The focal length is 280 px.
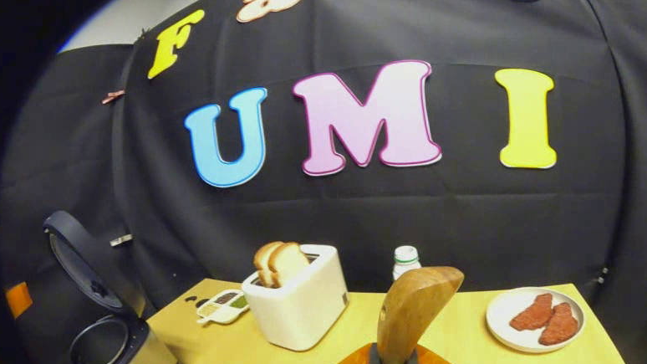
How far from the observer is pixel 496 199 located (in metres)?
0.57

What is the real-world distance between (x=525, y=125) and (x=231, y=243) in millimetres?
962

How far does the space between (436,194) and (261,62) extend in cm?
69.0

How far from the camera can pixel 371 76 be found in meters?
0.66

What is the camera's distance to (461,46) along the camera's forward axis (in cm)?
56.7

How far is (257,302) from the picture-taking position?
1.399ft

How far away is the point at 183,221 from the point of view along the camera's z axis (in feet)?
2.77

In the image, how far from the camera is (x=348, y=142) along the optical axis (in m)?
0.69

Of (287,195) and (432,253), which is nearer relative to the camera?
(432,253)

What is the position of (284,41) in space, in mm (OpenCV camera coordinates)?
(-152, -500, 725)

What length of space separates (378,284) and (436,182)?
0.37 m

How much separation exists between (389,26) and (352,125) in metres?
0.36

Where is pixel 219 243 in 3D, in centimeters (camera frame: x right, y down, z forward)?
(-36.6, 21.7, 84.6)

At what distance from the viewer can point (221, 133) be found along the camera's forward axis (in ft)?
2.65

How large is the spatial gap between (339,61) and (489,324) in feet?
2.61

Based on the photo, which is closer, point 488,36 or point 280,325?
point 280,325

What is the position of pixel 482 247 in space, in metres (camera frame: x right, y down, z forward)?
(0.417, 0.188, 0.591)

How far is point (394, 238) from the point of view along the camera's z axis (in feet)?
2.21

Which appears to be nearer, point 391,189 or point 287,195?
point 391,189

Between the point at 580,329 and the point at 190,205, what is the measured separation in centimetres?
110.7

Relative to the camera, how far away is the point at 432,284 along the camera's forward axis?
0.299ft
